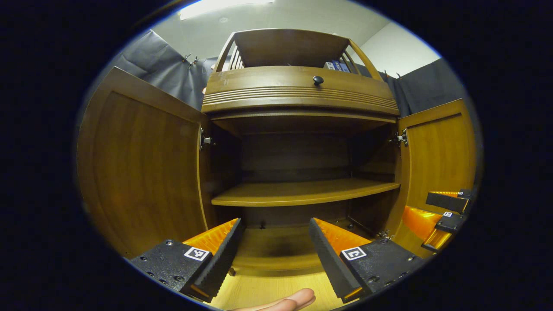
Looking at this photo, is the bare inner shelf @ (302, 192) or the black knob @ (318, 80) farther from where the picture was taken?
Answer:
The bare inner shelf, by depth.
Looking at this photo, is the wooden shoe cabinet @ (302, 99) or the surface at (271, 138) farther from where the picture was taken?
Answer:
The surface at (271, 138), by depth.
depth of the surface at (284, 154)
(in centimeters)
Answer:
The surface at (284, 154) sits about 62.9 cm away.
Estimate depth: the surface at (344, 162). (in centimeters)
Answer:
The depth is 60.2 cm.
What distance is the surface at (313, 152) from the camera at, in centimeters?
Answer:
I'd say 61.6 cm.
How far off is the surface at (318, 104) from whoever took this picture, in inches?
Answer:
The surface at (318, 104) sits about 10.5 in away.
